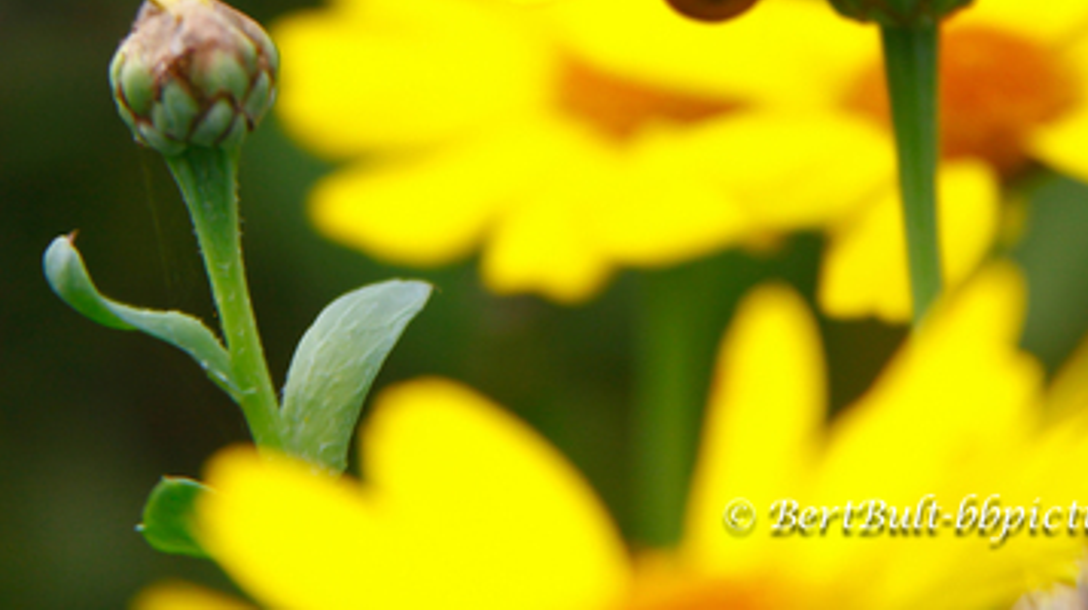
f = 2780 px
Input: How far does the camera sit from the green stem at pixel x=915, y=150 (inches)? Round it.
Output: Approximately 6 inches.
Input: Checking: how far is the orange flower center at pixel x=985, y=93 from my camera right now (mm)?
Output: Maybe 203 millimeters.
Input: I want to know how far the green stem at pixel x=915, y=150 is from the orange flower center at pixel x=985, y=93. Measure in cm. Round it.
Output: Just about 6 centimeters.
